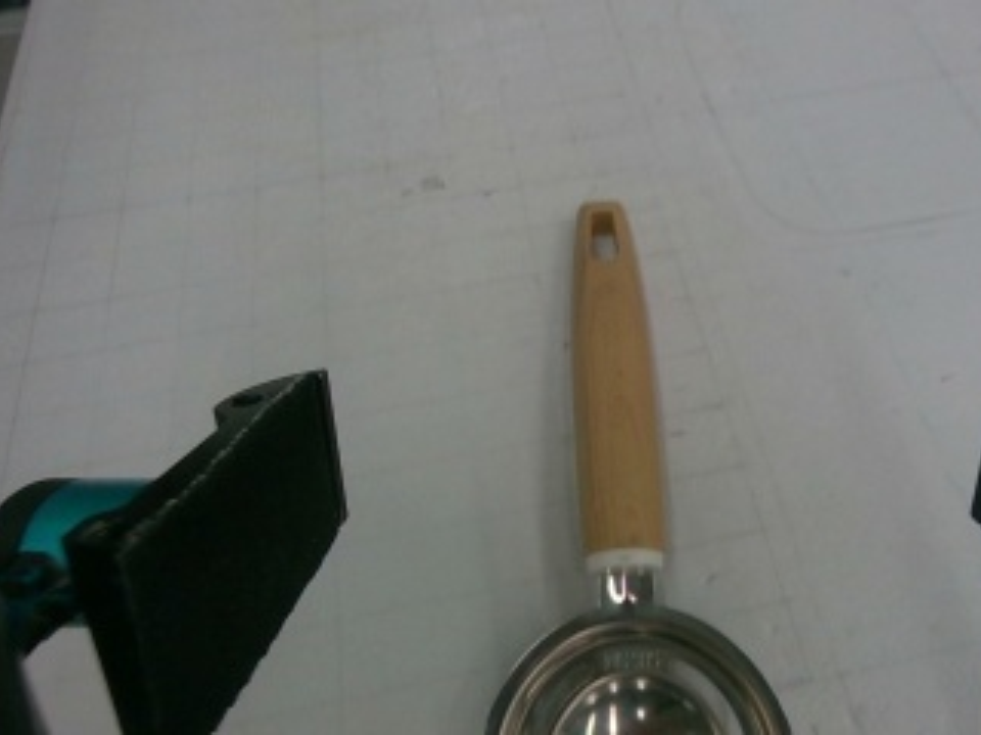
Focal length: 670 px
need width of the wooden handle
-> 0.9 inches
